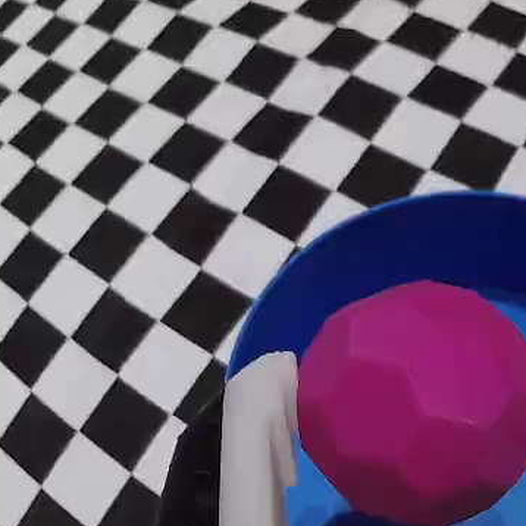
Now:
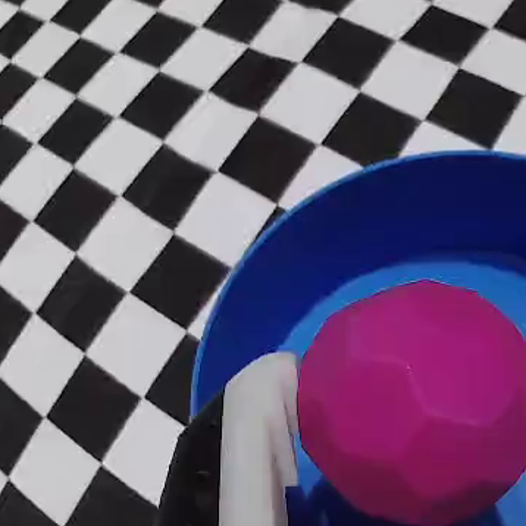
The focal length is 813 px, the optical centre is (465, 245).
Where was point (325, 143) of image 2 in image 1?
[339, 189]
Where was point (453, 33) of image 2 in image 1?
[455, 90]
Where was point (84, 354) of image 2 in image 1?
[117, 375]
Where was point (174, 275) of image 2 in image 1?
[201, 306]
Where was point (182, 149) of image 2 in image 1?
[208, 193]
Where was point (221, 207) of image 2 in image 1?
[244, 246]
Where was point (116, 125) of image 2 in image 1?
[146, 170]
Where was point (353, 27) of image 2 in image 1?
[364, 84]
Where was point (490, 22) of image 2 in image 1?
[489, 81]
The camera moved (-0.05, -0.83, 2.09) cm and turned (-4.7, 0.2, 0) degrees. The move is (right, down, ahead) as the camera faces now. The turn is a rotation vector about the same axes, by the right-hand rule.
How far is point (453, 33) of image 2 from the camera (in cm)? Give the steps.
Match in image 1: (455, 90)
Lens distortion: too large to triangulate
Depth by eye ≈ 22.8 cm
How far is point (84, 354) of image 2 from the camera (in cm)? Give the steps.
Match in image 1: (117, 375)
Lens distortion: too large to triangulate
Depth by eye ≈ 17.7 cm
